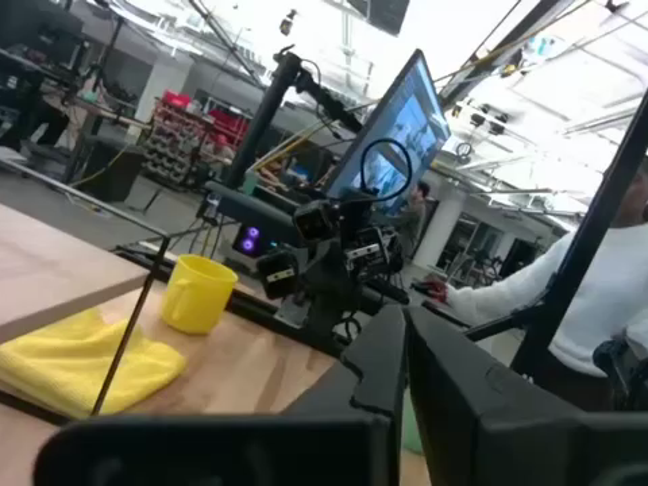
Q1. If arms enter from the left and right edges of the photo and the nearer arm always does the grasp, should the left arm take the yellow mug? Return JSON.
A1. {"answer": "yes"}

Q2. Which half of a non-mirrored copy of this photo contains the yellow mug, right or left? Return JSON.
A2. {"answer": "left"}

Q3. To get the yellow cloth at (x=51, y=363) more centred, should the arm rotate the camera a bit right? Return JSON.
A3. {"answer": "no"}

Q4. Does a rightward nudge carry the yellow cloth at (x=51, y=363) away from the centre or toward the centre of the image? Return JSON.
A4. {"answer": "toward the centre"}

